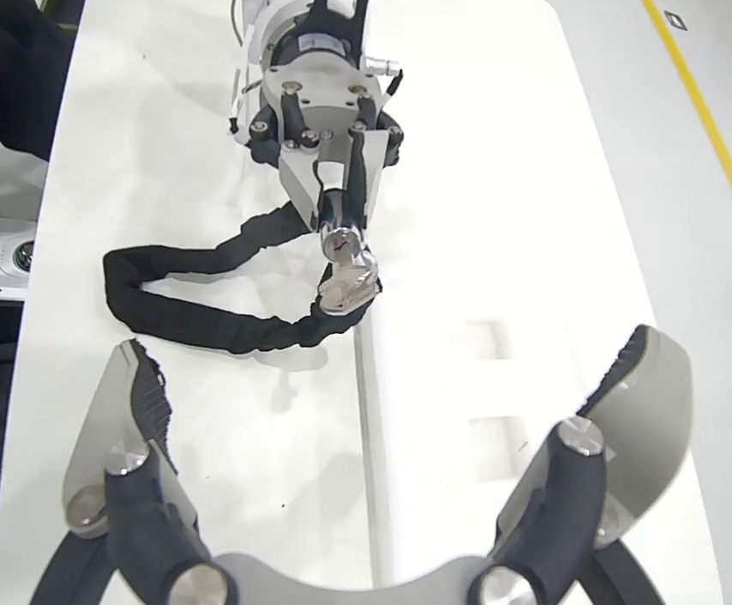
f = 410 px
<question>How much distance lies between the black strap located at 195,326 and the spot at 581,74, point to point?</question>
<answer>1.913 metres</answer>
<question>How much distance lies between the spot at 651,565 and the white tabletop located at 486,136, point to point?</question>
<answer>0.466 metres</answer>
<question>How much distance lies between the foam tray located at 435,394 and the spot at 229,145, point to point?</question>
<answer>0.302 metres</answer>
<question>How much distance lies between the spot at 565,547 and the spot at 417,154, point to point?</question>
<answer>0.428 metres</answer>
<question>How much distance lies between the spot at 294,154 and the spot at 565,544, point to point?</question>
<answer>0.211 metres</answer>
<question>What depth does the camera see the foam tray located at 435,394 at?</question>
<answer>0.325 metres</answer>
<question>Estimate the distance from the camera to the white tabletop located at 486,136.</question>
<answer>0.475 metres</answer>
